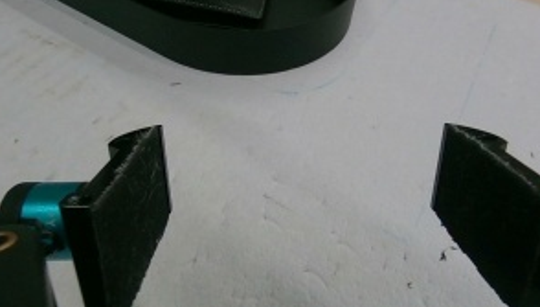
**Estimate depth: the surface at <515, 173>. Reply in plain English.**
It's about 8.2 centimetres away.

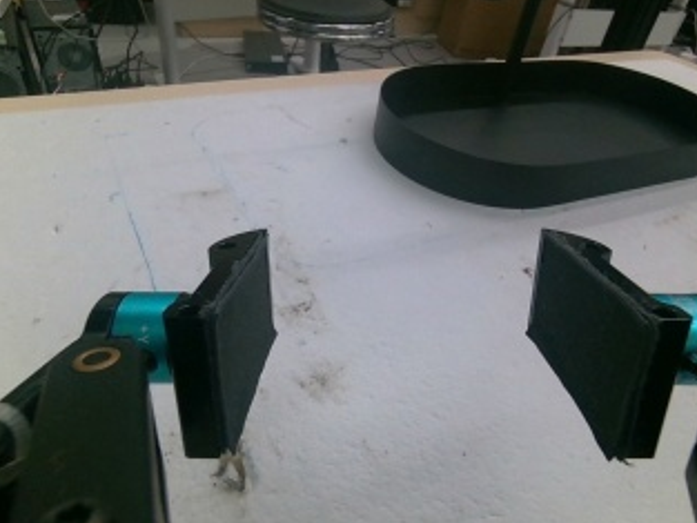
**Estimate depth: the surface at <65, 245>. Reply in plain English.**
It's about 22.8 centimetres away.

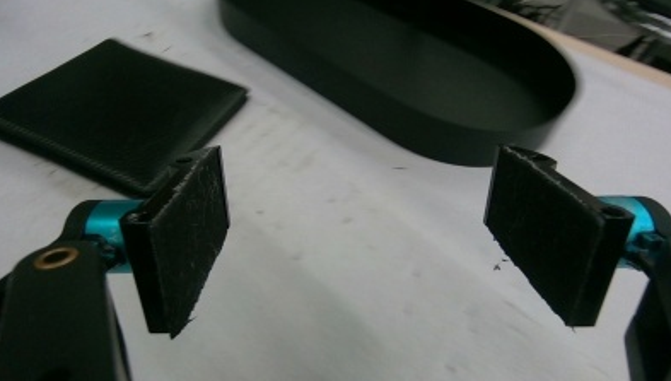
**Estimate depth: the surface at <391, 356>. Reply in plain English.**
It's about 15.1 centimetres away.

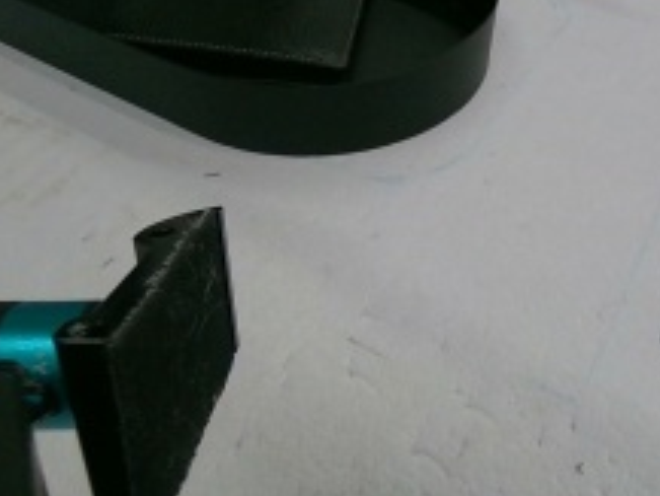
**Estimate depth: the surface at <205, 101>. Reply in plain English.**
It's about 24.7 centimetres away.

